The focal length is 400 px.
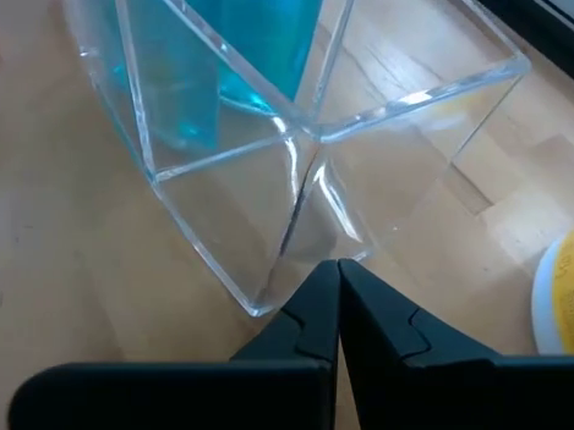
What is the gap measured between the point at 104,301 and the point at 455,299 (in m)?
0.11

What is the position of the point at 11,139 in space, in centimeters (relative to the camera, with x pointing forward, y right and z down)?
(14.0, -9.5, -2.6)

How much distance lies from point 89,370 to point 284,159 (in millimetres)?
121

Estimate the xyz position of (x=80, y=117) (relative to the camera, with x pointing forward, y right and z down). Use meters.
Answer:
(0.151, -0.077, -0.036)

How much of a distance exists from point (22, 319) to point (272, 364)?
0.10 m

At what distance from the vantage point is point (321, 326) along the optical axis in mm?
68

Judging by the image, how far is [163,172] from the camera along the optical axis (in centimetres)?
14.0

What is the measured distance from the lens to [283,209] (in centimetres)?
13.9

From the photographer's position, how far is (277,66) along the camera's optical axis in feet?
0.45

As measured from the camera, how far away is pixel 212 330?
0.12 meters

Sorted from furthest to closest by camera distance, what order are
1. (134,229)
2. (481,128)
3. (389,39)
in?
(389,39)
(481,128)
(134,229)

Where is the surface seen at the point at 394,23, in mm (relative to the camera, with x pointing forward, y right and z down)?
(228, 63, -112)

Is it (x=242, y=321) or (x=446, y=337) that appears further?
(x=242, y=321)

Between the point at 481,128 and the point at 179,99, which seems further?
the point at 481,128

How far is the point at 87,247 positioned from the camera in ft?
0.41

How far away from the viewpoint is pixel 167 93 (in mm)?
140

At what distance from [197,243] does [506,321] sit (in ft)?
0.36

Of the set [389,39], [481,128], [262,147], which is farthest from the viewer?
[389,39]

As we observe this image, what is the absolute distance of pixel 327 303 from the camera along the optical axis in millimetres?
77

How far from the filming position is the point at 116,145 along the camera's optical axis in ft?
0.48

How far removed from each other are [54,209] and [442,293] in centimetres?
13.2

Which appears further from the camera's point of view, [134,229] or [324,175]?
[324,175]
